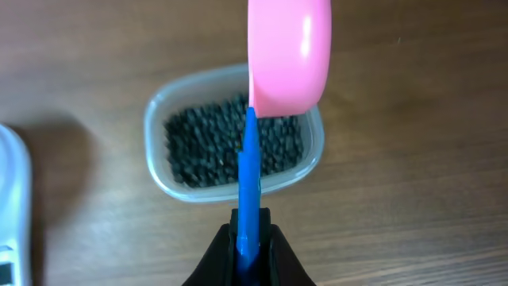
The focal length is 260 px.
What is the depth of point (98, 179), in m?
0.30
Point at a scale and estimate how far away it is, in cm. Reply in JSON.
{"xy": [14, 158], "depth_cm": 29.2}
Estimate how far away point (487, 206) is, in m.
0.27
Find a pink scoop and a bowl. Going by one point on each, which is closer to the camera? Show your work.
Pink scoop: at (290, 23), depth: about 10.7 cm
Bowl: at (203, 87), depth: about 25.6 cm
Comparison: 10.7 < 25.6
Answer: pink scoop
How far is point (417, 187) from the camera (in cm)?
28.0
